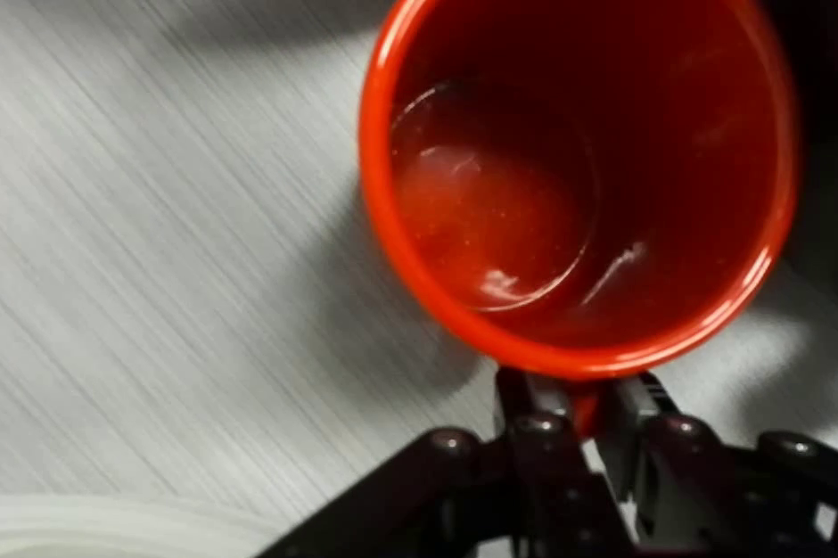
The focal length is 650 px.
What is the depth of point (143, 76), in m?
0.203
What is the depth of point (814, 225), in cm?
16.1
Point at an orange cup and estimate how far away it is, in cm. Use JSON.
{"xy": [578, 130], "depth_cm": 20.9}
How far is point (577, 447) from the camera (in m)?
0.121
